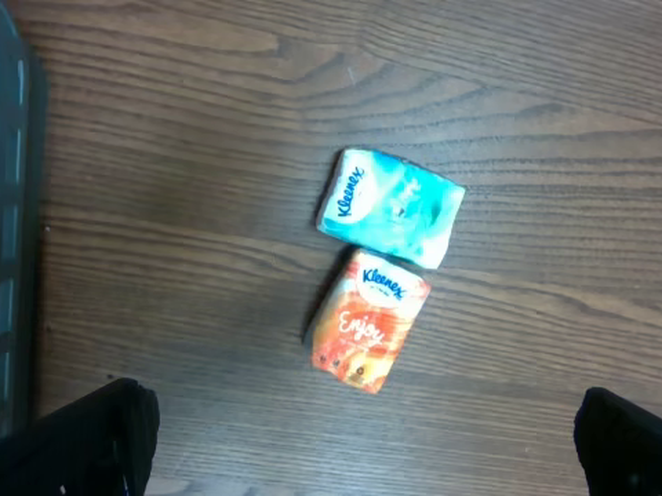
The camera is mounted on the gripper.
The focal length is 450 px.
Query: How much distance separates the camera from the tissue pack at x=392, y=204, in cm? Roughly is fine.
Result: 26 cm.
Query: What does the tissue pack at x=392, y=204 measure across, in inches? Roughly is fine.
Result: 3 in.
